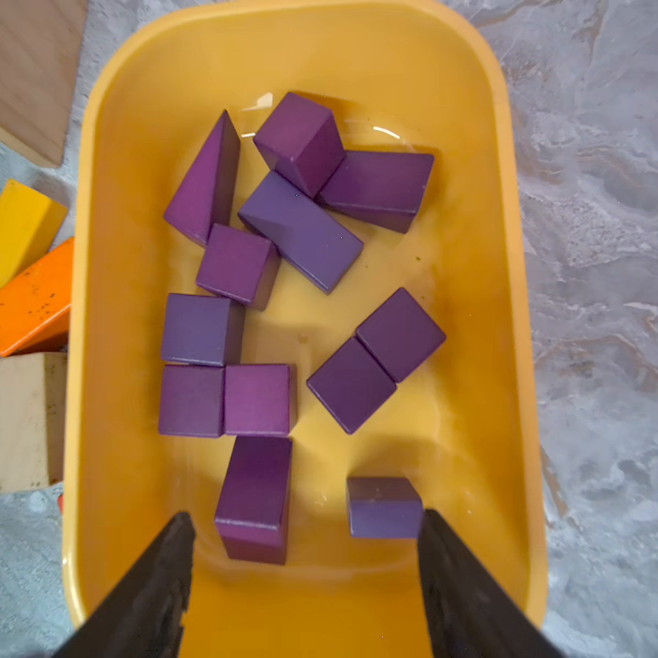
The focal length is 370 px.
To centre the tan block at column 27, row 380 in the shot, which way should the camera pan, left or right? left
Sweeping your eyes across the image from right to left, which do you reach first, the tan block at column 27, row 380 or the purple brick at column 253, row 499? the purple brick
